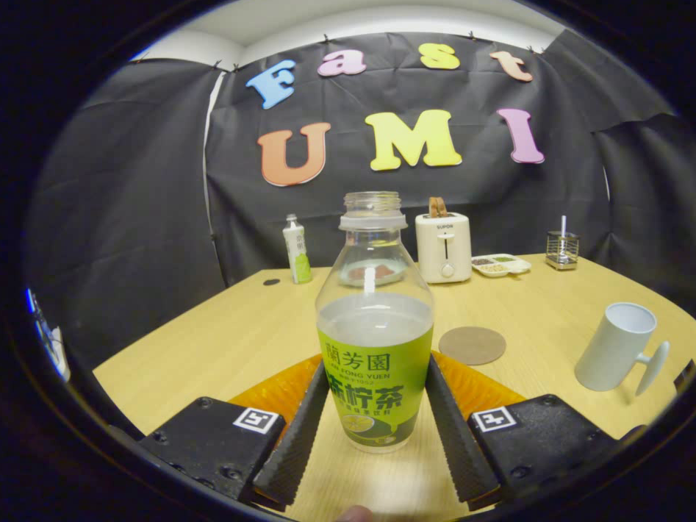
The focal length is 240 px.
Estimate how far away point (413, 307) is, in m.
0.101
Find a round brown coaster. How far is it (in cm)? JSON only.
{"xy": [472, 344], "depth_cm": 28.3}
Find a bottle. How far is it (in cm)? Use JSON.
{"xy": [374, 298], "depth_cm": 9.9}
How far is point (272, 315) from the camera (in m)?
0.441
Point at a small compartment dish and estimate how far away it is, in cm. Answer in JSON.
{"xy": [494, 265], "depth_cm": 56.7}
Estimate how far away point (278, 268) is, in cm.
89.3
